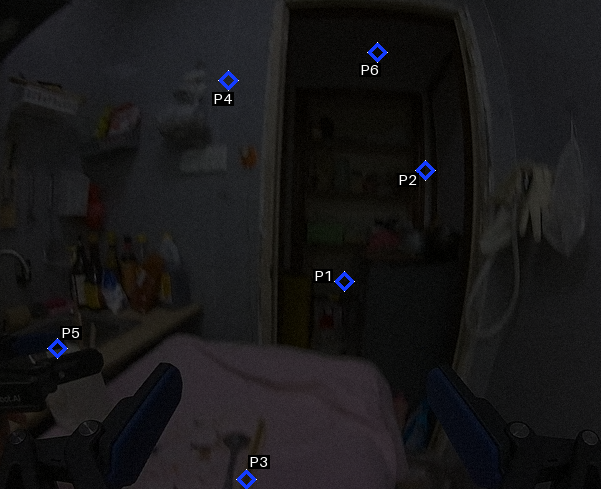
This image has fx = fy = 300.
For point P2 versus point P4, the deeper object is point P2.
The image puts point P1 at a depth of seven feet.
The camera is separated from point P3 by one foot.
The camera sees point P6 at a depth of six feet.
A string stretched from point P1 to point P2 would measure three feet.
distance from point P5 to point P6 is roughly seven feet
